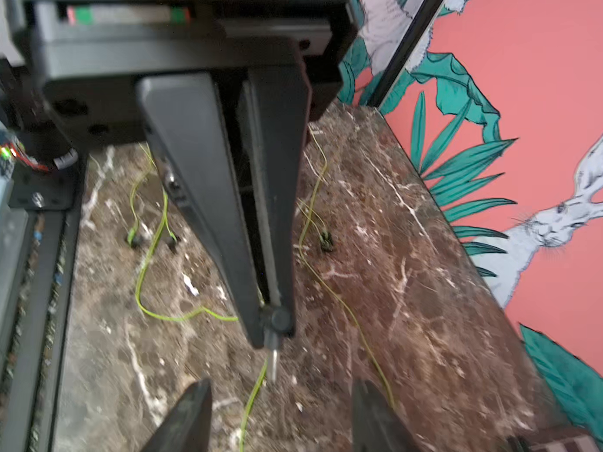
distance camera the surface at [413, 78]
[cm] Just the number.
79.5
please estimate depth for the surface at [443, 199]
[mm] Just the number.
733
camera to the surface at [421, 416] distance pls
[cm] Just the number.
41.5
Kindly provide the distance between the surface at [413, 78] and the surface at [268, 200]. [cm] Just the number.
84.3
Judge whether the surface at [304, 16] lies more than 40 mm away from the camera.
Yes.
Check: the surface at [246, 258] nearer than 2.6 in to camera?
No.
